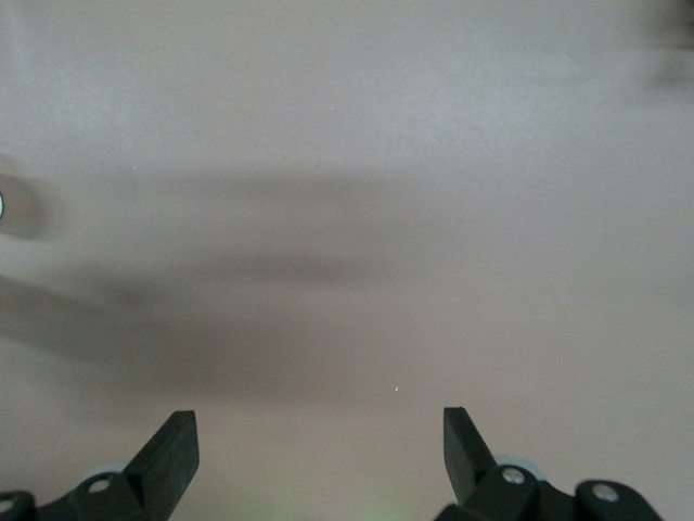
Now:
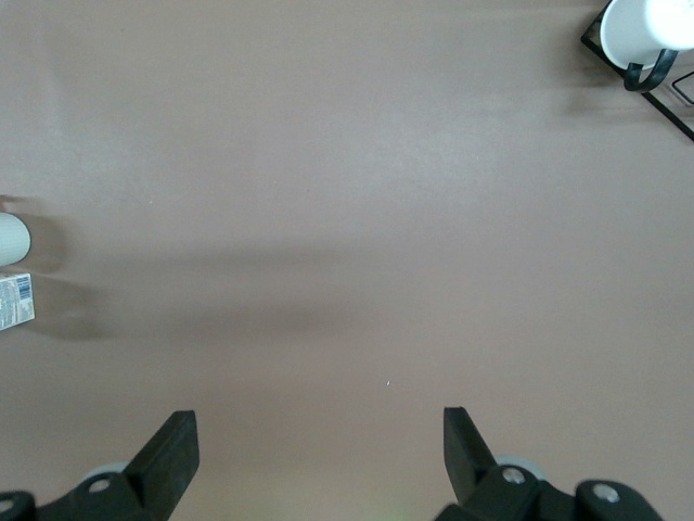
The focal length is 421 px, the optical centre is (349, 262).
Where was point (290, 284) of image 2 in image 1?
[292, 273]
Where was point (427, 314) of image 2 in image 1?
[449, 317]
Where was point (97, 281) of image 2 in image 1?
[77, 254]
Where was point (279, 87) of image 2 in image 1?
[288, 32]
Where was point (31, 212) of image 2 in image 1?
[0, 172]
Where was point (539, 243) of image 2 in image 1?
[593, 246]
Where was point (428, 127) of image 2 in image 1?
[472, 93]
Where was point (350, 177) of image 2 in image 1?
[370, 151]
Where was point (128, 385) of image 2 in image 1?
[113, 367]
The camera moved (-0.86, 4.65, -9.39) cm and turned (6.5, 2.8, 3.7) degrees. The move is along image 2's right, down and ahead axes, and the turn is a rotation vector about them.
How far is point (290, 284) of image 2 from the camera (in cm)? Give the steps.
Same point in image 1: (292, 273)
Lens distortion: small
Corrected for the turn = (292, 273) rotated by (-6.5, -2.8, -3.7) degrees = (273, 326)
Parallax in y = 326 - 284 = 42 px
Pixels from centre = 326 - 262 = 64 px
Depth = (focal length * move down - pixels from centre * move ahead) / parallax = (421 * 4.65 - 64 * (-9.39)) / 42 = (1957.65 - (-600.96)) / 42 = 2558.61 / 42 = 60.9 cm
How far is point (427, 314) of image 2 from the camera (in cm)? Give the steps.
Same point in image 1: (449, 317)
Lens distortion: small
Corrected for the turn = (449, 317) rotated by (-6.5, -2.8, -3.7) degrees = (434, 360)
Parallax in y = 360 - 314 = 46 px
Pixels from centre = 360 - 262 = 98 px
Depth = (focal length * move down - pixels from centre * move ahead) / parallax = (421 * 4.65 - 98 * (-9.39)) / 46 = (1957.65 - (-920.22)) / 46 = 2877.87 / 46 = 62.6 cm
